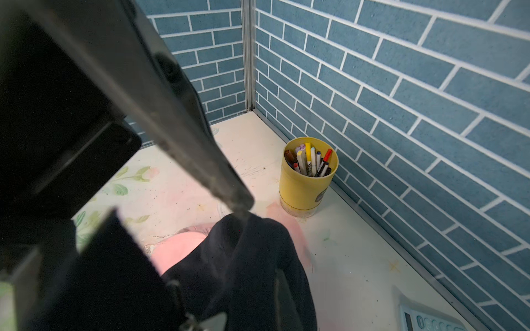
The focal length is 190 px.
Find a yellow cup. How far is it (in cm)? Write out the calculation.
Position in the image: (302, 190)
Edge pixels: (281, 165), (327, 187)
Span in pixels = √((327 − 281)² + (187 − 165)²) = 51 px
True span ≈ 10.5 cm
Distance from the camera = focal length × true span ÷ span in pixels = 190 × 10.5 ÷ 51 = 39.1 cm
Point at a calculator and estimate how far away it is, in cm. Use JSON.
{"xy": [416, 321], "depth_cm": 33.5}
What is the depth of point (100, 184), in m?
0.099
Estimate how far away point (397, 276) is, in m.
0.403
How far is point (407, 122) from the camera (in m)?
0.347
